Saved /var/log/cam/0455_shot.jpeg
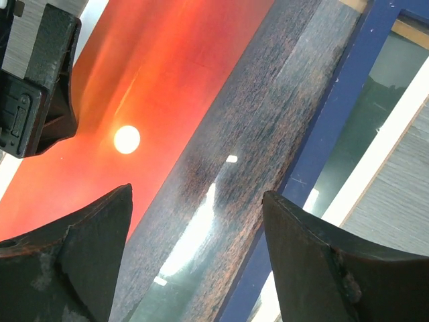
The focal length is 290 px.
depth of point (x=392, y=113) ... 250 mm.
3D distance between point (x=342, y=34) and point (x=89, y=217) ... 250 mm.
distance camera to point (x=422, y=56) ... 246 mm.
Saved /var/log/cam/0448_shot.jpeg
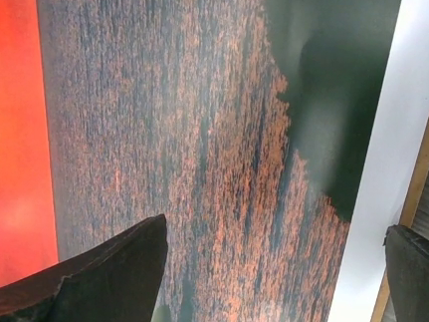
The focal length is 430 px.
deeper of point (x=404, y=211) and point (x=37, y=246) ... Point (x=37, y=246).
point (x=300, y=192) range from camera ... 154 mm.
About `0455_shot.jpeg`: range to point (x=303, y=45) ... 253 mm.
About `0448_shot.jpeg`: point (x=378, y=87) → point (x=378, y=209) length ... 42 mm.
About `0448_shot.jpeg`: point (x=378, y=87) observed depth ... 130 mm.
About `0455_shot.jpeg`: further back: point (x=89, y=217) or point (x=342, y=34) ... Point (x=342, y=34).
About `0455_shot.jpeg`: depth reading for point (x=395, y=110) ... 250 mm.
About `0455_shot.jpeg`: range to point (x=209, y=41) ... 259 mm.
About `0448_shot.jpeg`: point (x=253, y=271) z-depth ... 175 mm.
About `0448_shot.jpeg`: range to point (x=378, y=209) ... 142 mm.
